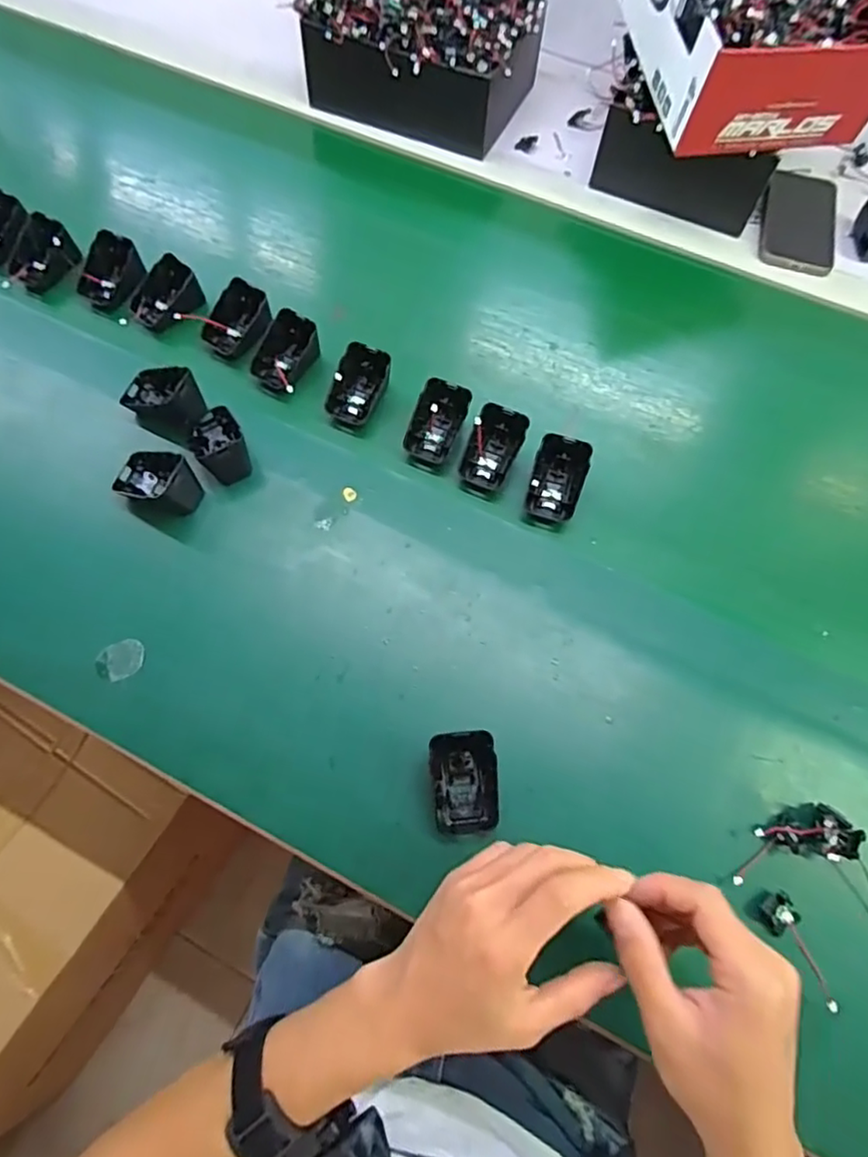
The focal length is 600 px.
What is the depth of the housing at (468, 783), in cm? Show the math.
Edges: (464, 731), (464, 835)
True size across the view ≈ 7.1 cm
Size in the image = 835 - 731 = 104 px
Depth = focal length × true size / size in the image = 600 × 7.1 / 104 = 41.0 cm
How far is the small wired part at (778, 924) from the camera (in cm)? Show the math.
Edges: (765, 893), (835, 1015)
True size across the view ≈ 8.9 cm
Size in the image = √((835 - 765)² + (1015 - 893)²) = 141 px
Depth = focal length × true size / size in the image = 600 × 8.9 / 141 = 37.9 cm
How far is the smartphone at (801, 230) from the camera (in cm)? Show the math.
Edges: (797, 173), (797, 272)
True size across the view ≈ 10.9 cm
Size in the image = 272 - 173 = 99 px
Depth = focal length × true size / size in the image = 600 × 10.9 / 99 = 66.1 cm
